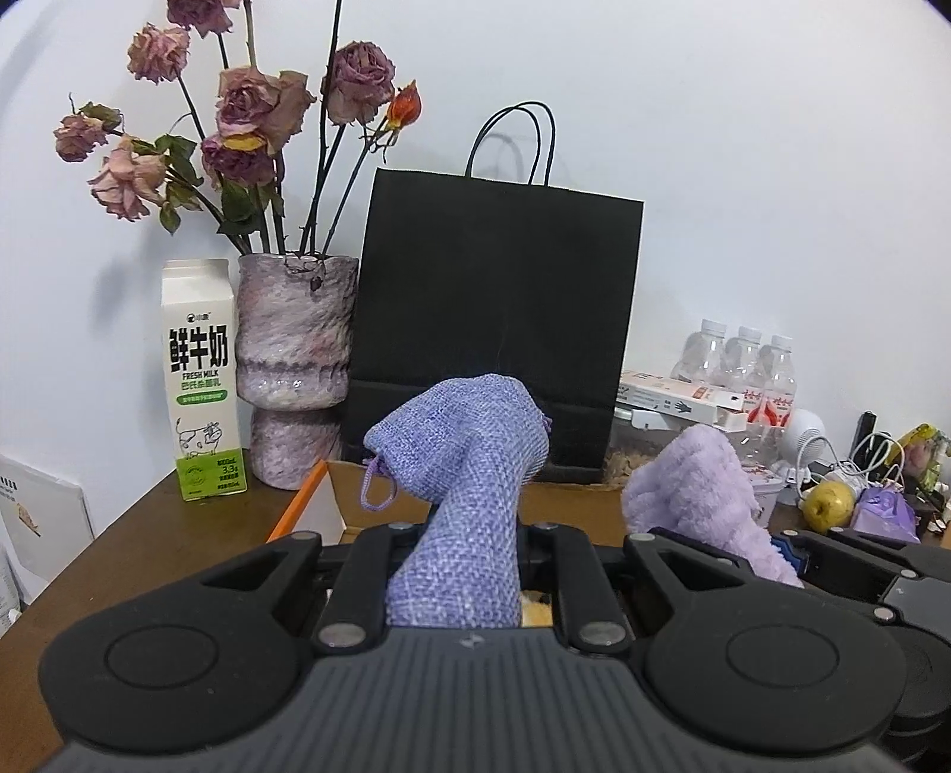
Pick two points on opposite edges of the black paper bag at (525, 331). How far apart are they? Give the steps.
Real size ≈ 25.4 cm
Endpoints: (354, 312), (624, 343)
Size in the image = √((624 - 354)² + (343 - 312)²) = 272 px
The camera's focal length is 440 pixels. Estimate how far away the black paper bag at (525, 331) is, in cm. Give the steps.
Distance = focal length · real size / size in the image = 440 · 25.4 / 272 = 41.1 cm
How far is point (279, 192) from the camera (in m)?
0.339
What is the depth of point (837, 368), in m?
0.540
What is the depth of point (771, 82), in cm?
41.9
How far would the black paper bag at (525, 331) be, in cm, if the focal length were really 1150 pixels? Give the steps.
Distance = focal length · real size / size in the image = 1150 · 25.4 / 272 = 107.4 cm
